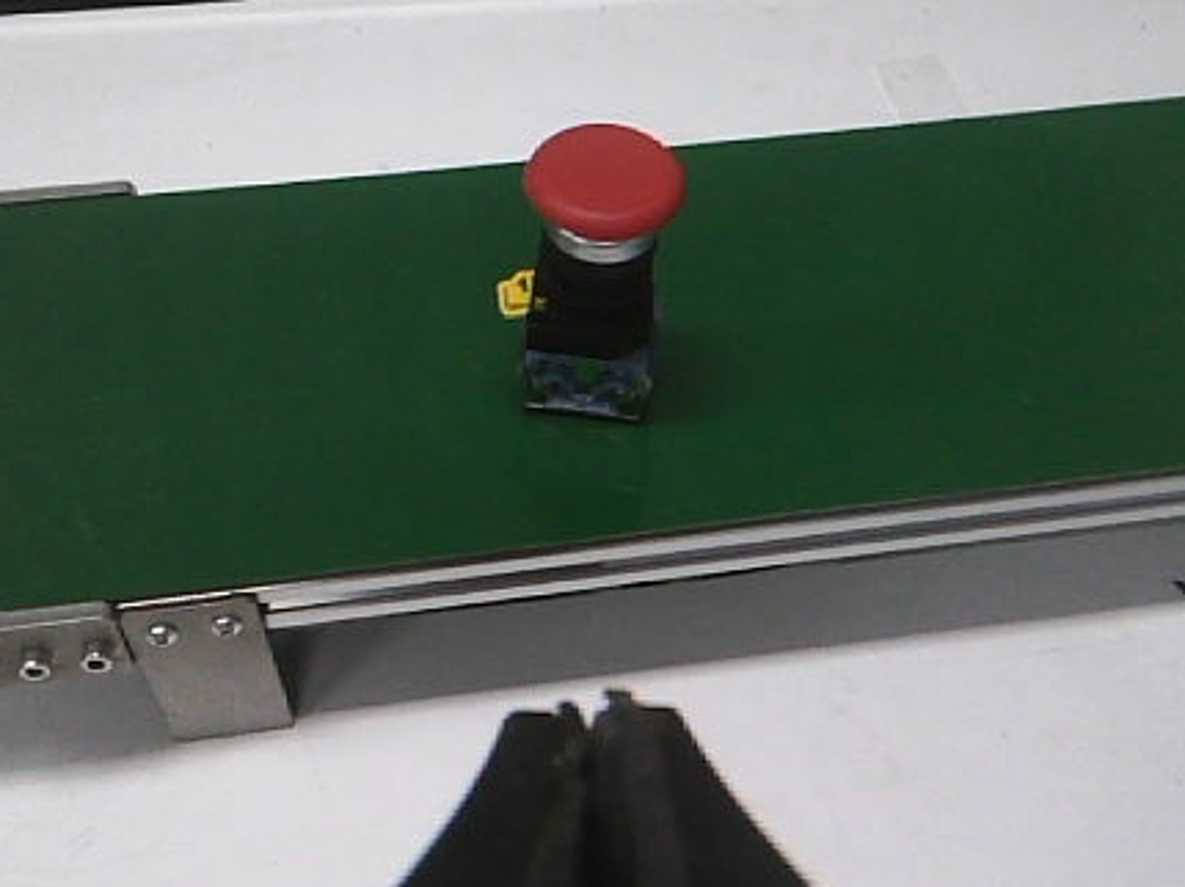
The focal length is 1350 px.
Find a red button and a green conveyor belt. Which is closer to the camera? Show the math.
Red button: pixel (602, 183), depth ≈ 33.0 cm
Green conveyor belt: pixel (166, 395), depth ≈ 37.7 cm
Depths: 33.0 < 37.7
Answer: red button
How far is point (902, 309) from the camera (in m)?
0.40
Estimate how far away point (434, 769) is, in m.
0.39
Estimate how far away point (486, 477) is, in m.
0.36
